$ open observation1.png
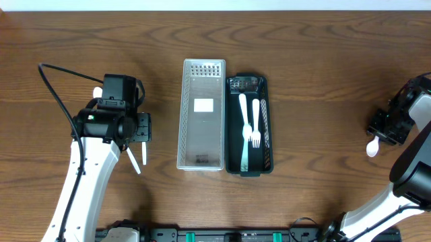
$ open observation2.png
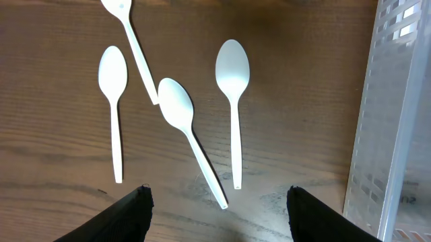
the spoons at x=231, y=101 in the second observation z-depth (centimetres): 24.6
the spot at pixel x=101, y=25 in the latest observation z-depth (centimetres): 25.8
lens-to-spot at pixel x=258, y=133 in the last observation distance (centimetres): 24.7
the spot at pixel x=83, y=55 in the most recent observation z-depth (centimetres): 26.6
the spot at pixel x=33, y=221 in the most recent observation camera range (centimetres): 30.6
